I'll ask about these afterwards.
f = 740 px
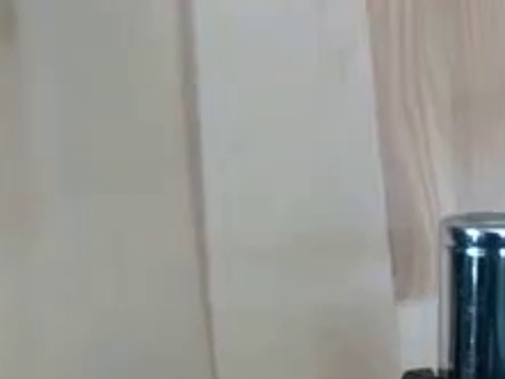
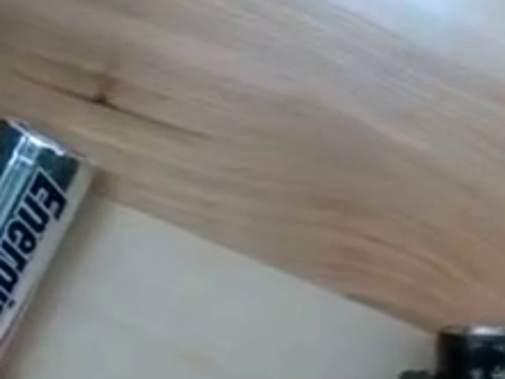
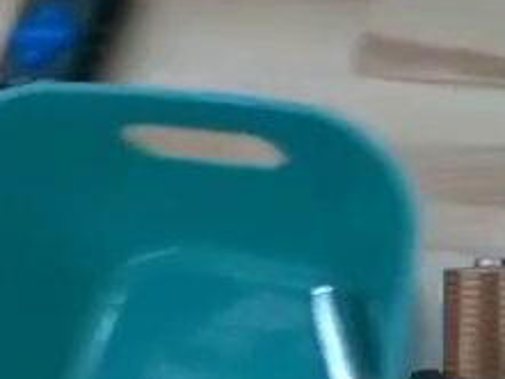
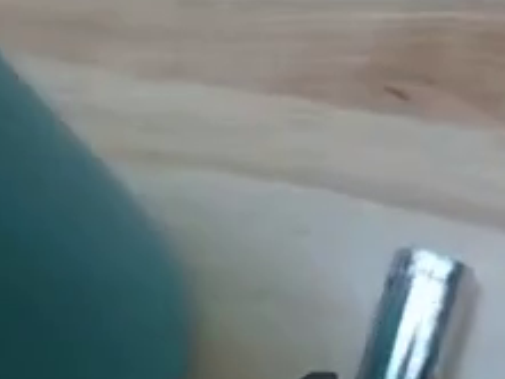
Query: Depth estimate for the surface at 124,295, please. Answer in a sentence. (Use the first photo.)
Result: By my estimate, the surface at 124,295 is 0.185 m from the camera.
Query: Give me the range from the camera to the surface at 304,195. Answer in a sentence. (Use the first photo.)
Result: The surface at 304,195 lies at roughly 0.184 m from the camera.
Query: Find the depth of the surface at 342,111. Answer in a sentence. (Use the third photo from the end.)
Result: The distance from the camera to the surface at 342,111 is 0.101 m.
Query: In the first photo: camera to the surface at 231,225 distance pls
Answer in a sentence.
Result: Looking through the camera, the surface at 231,225 is about 0.185 m away.
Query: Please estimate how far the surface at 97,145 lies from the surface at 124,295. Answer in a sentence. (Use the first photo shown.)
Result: The actual distance between the surface at 97,145 and the surface at 124,295 is close to 0.038 m.
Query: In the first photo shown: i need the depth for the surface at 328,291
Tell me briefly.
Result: The depth of the surface at 328,291 is 0.177 m.
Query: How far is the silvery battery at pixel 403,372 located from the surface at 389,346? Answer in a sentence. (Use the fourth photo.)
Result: A string stretched from the silvery battery at pixel 403,372 to the surface at 389,346 would measure 0.005 m.
